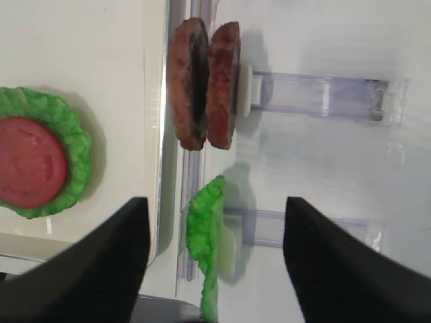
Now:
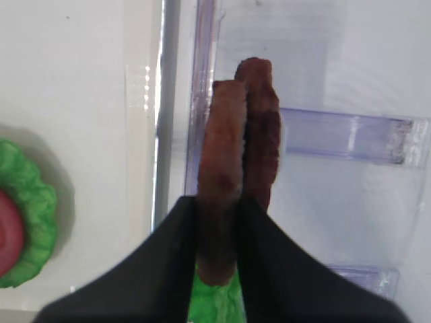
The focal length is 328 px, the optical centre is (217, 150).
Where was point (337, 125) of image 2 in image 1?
[318, 87]
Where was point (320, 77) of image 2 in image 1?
[299, 45]
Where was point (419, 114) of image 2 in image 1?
[396, 76]
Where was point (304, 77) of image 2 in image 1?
[286, 46]
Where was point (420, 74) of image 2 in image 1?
[392, 39]
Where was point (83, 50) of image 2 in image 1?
[113, 32]
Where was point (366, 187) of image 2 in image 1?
[348, 143]
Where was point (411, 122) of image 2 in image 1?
[386, 82]
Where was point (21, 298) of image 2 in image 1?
[65, 231]
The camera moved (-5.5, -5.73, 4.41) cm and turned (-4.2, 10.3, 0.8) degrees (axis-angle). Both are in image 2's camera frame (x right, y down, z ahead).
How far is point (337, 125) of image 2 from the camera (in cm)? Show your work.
Match in image 1: (318, 87)
Lens distortion: small
Without the rotation = (318, 87) rotated by (4.2, -10.3, -0.8) degrees = (256, 64)
Disparity in x = 256 - 337 = -81 px
Pixels from centre = 256 - 217 = 39 px
Depth = (focal length · move right - pixels from centre · move ahead) / disparity = (328 · (-5.5) - 39 · 4.41) / (-81) = (-1804 - 171.99) / (-81) = -1975.99 / (-81) = 24.4 cm
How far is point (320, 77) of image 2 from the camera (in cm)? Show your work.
Match in image 1: (299, 45)
Lens distortion: small
Without the rotation = (299, 45) rotated by (4.2, -10.3, -0.8) degrees = (238, 20)
Disparity in x = 238 - 320 = -82 px
Pixels from centre = 238 - 217 = 21 px
Depth = (focal length · move right - pixels from centre · move ahead) / disparity = (328 · (-5.5) - 21 · 4.41) / (-82) = (-1804 - 92.61) / (-82) = -1896.61 / (-82) = 23.1 cm
